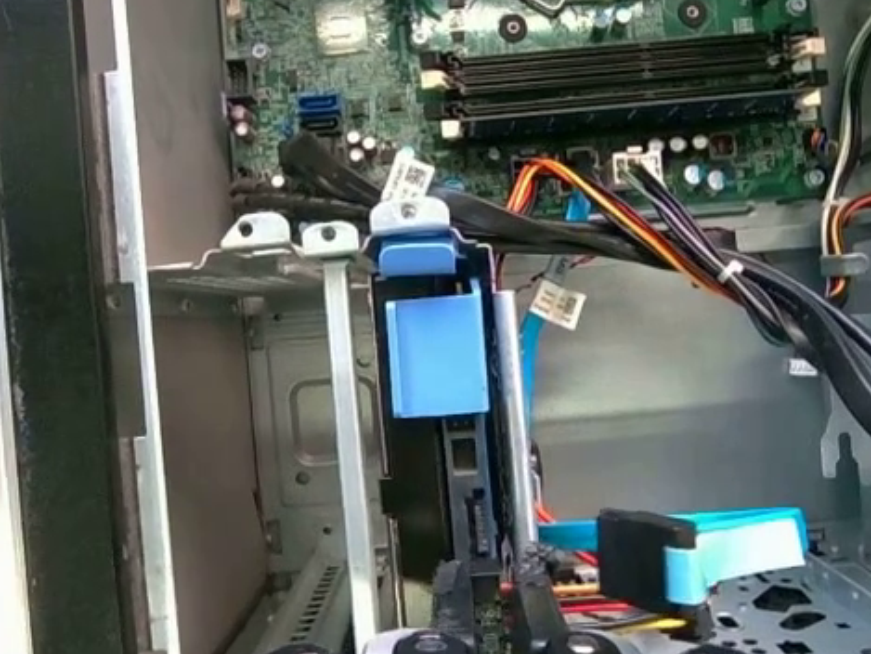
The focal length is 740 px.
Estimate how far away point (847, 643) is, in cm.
22.9
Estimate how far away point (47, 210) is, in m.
0.145
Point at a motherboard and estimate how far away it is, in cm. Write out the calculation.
Position in the image: (483, 12)
Endpoints: (223, 28), (814, 28)
Apparent span = 814 - 223 = 591 px
True span ≈ 24.5 cm
Depth = focal length * true span / apparent span = 740 * 24.5 / 591 = 30.7 cm
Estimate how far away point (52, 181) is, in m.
0.145
